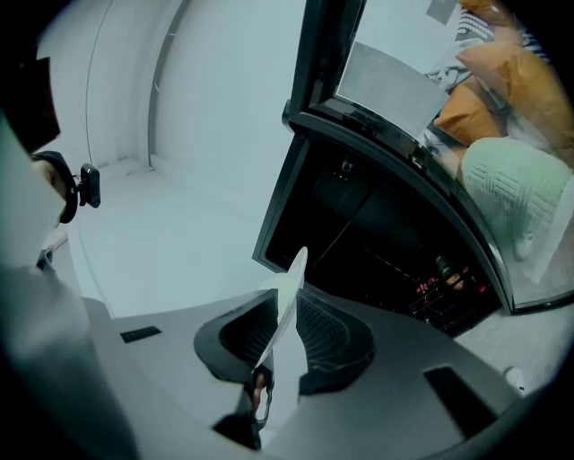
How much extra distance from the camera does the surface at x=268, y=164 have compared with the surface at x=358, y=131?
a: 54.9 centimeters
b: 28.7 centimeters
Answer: a
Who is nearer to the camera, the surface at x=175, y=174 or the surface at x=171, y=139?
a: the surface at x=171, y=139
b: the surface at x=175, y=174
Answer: a
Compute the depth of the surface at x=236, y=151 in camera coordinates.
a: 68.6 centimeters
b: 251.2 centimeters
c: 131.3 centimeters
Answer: a
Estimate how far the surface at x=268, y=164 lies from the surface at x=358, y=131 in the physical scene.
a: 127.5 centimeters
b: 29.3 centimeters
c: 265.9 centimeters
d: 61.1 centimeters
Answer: d
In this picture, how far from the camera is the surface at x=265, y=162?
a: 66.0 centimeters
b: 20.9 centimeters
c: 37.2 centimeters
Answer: a
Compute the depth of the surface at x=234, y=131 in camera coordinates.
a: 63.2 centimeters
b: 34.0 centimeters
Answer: a
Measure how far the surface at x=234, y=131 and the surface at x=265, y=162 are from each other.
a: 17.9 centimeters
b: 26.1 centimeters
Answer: b
